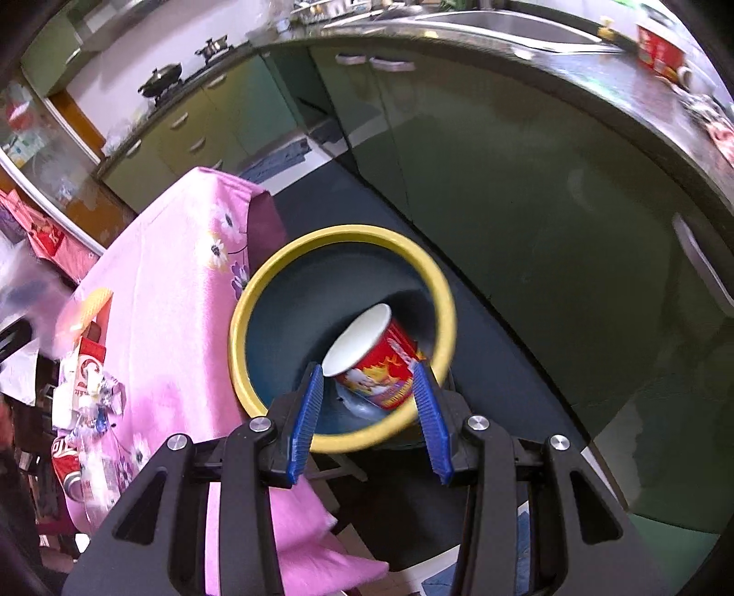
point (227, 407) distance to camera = 0.226 m
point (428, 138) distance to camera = 0.534 m
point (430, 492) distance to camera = 0.688 m
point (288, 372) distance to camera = 0.359 m
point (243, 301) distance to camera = 0.297 m
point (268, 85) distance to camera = 1.281 m
